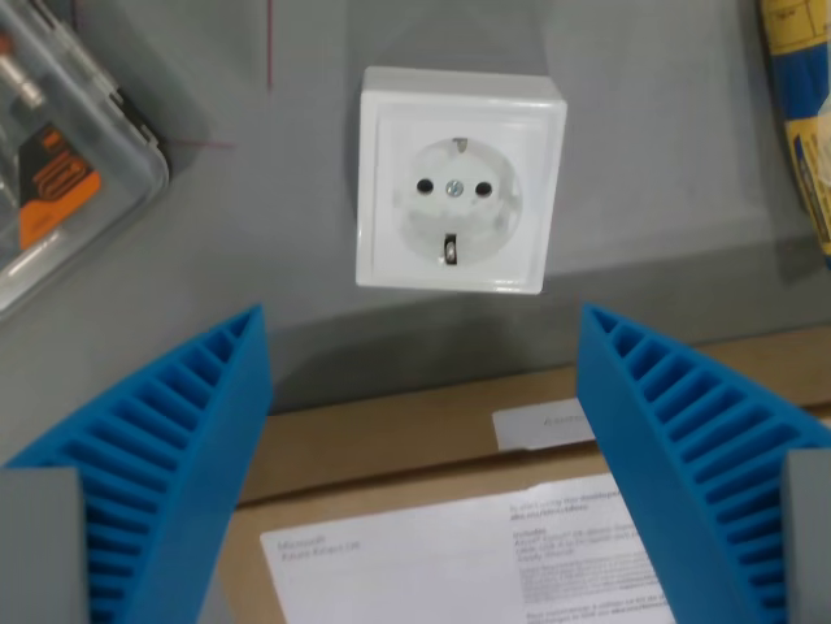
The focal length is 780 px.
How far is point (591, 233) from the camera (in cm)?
29.6
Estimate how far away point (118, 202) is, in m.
0.265
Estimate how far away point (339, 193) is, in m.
0.287
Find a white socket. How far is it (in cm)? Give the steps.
Location: (460, 148)
Edge pixels: (360, 175), (554, 186)
Span in pixels = √((554 − 360)² + (186 − 175)²) = 194 px
Real span ≈ 5.9 cm
Depth = focal length × real span ÷ span in pixels = 780 × 5.9 ÷ 194 = 23.7 cm
